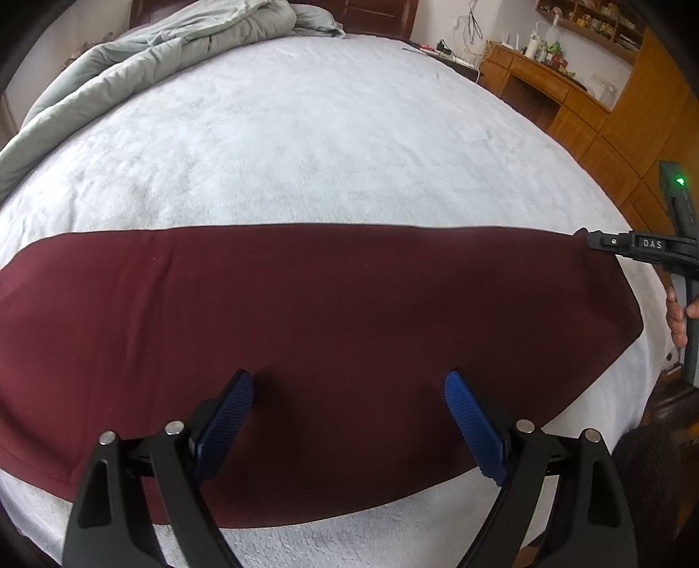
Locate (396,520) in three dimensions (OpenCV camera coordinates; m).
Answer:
(0.024, 0.109, 0.095)

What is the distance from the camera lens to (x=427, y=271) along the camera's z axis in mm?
156

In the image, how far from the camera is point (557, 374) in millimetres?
133

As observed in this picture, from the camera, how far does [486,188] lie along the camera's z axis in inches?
9.27

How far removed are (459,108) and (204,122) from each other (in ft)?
1.450

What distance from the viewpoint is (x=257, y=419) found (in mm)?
107

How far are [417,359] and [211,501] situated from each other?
0.407 ft

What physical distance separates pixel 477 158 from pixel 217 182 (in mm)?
291

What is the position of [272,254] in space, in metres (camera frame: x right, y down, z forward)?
(-0.042, -0.024, 0.146)

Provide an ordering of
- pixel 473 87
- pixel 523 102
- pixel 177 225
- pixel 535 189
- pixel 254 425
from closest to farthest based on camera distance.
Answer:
pixel 254 425
pixel 177 225
pixel 535 189
pixel 473 87
pixel 523 102

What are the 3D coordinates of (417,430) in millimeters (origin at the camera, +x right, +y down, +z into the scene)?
(34, 64, 114)

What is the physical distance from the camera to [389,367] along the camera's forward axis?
127 mm

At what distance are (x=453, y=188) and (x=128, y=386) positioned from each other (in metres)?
0.288

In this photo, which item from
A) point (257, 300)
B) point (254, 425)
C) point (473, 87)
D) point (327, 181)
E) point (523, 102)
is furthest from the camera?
point (523, 102)

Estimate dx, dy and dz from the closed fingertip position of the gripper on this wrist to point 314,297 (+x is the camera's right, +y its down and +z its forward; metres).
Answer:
(-0.016, -0.035, 0.007)

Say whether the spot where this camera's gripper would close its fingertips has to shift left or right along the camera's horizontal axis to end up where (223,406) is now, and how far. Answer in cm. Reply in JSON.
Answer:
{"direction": "left", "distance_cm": 4.1}

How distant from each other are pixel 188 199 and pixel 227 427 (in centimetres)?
19.3

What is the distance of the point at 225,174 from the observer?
0.691 ft

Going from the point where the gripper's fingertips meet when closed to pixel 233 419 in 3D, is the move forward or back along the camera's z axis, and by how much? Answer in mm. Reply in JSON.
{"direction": "back", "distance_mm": 47}

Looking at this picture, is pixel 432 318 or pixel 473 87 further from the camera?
pixel 473 87

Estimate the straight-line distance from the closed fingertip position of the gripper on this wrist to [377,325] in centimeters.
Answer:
2.6

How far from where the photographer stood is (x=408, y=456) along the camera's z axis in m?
0.108

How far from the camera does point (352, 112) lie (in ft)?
0.998

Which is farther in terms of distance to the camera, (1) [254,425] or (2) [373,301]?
(2) [373,301]

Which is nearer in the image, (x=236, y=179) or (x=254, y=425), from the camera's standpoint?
(x=254, y=425)

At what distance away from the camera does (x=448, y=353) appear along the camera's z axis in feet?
0.439

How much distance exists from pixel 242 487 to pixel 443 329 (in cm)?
12.9
